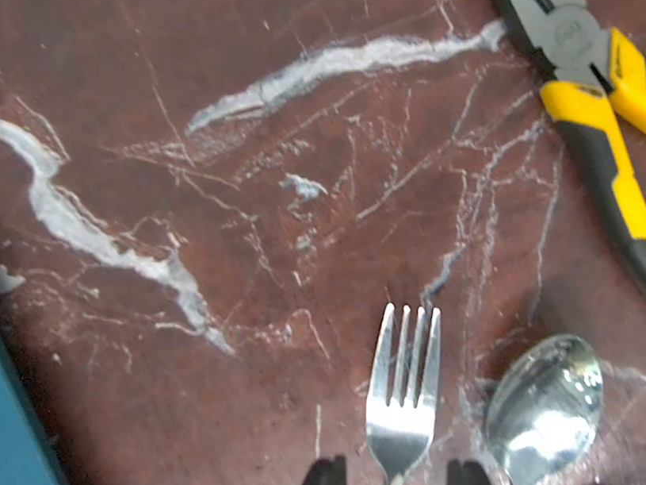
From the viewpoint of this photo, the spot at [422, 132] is 188 millimetres away.
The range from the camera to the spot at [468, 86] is 185 millimetres.
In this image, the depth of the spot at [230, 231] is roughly 195 millimetres.
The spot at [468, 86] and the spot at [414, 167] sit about 34 millimetres from each other.
